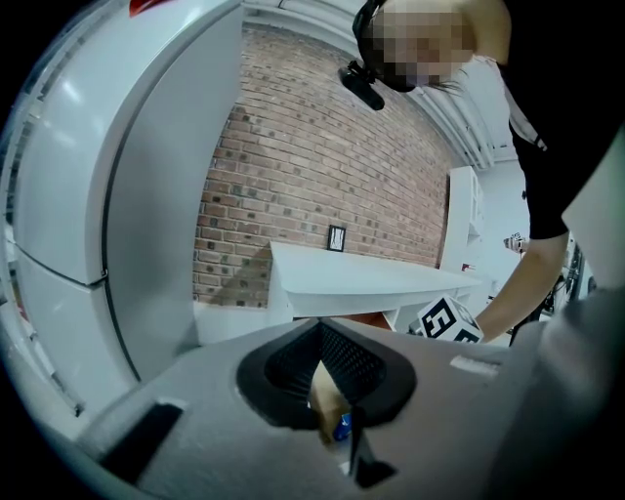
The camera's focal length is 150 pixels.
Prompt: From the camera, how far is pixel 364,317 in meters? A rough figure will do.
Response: approx. 0.44 m

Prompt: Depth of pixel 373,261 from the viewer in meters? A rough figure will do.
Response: approx. 0.78 m

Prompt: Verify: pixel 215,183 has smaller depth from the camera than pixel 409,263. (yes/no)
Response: yes

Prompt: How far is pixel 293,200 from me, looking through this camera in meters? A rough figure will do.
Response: approx. 0.78 m

